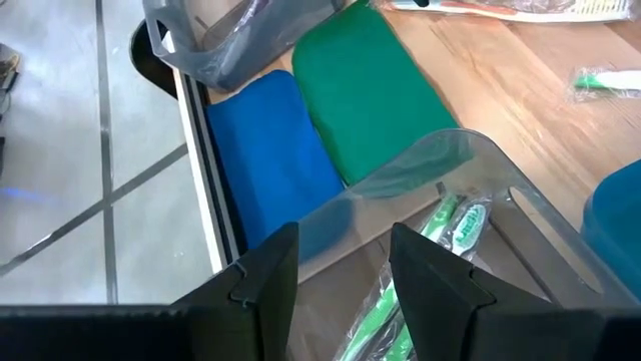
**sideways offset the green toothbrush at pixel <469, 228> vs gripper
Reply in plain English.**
The TCP must translate sideways to align with the green toothbrush at pixel <469, 228>, by 8.4 cm to the right.

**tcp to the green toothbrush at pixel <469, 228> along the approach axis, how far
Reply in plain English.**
Projected onto the approach axis, the distance from the fingertips to the green toothbrush at pixel <469, 228> comes to 9.0 cm.

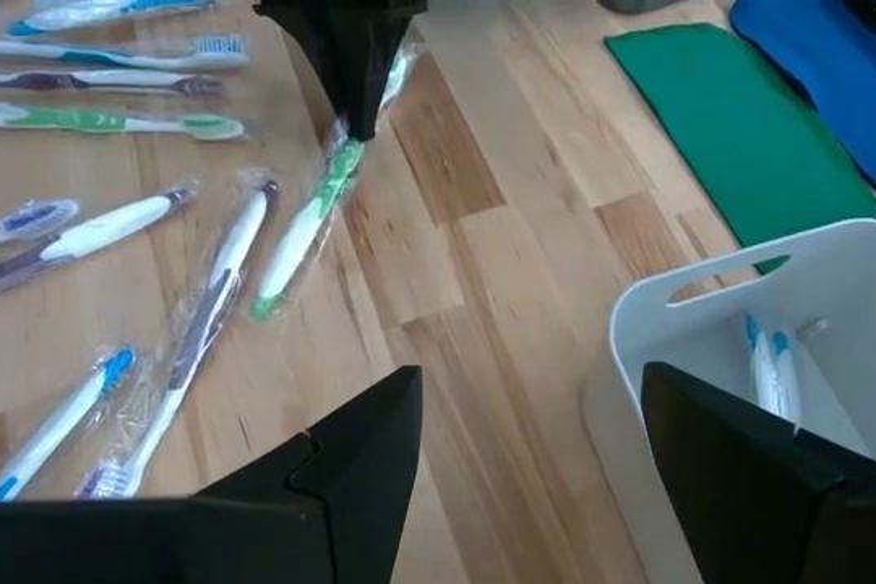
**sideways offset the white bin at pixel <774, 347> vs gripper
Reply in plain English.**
The TCP must translate sideways to align with the white bin at pixel <774, 347>, by 11.9 cm to the right.

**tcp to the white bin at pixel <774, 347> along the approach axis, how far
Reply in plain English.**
Projected onto the approach axis, the distance from the fingertips to the white bin at pixel <774, 347> comes to 12.0 cm.

